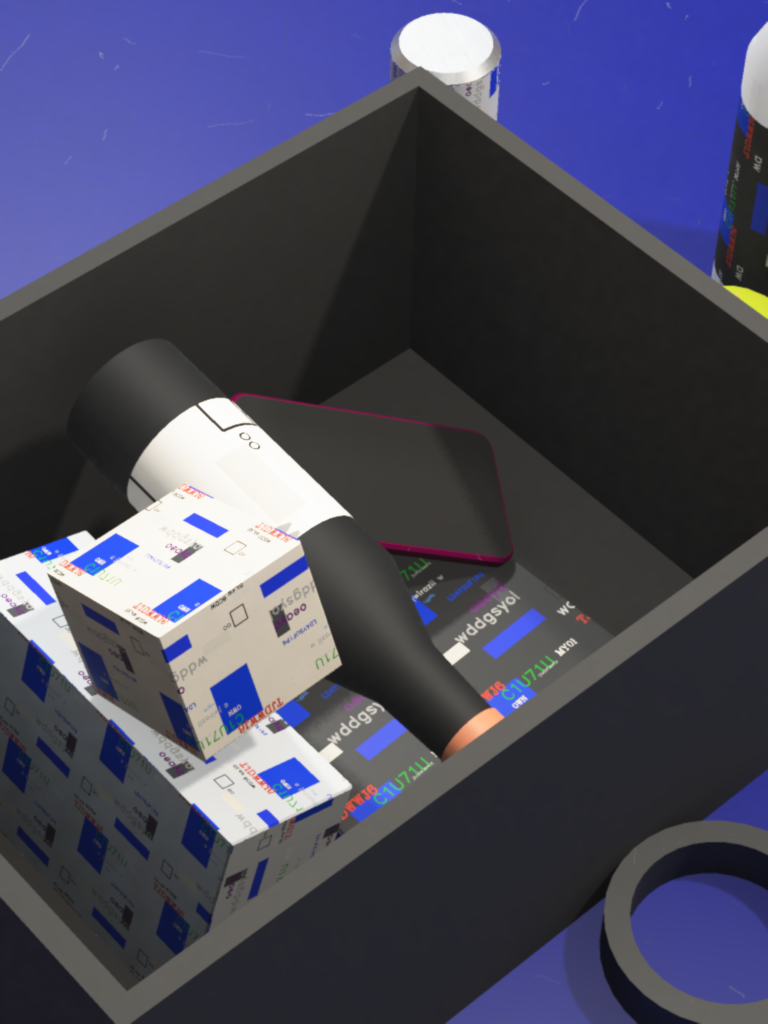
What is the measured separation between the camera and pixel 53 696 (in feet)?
3.216

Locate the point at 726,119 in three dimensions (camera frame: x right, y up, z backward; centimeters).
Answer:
(18.7, 21.5, -137.4)

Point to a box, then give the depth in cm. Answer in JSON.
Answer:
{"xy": [139, 792], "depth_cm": 95.6}

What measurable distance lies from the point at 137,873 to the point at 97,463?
0.176 m

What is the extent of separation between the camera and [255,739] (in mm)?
969

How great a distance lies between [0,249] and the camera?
129.7cm

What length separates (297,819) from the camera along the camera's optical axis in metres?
0.945

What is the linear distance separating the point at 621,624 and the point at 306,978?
306 mm

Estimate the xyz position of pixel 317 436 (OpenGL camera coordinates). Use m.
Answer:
(-0.029, 0.033, -1.106)

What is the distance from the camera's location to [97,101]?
1375 mm

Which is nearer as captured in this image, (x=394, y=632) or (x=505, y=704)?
(x=394, y=632)

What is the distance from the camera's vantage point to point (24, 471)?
109.4cm

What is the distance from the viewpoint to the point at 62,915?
1.034 metres

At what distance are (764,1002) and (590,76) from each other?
0.597 m

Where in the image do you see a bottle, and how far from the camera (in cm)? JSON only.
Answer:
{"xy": [231, 460], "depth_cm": 101.1}

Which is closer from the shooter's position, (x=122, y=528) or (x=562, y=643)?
(x=122, y=528)

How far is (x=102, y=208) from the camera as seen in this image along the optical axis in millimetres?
1319

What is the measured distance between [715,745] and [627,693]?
110 mm

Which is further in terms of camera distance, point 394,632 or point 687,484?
point 687,484
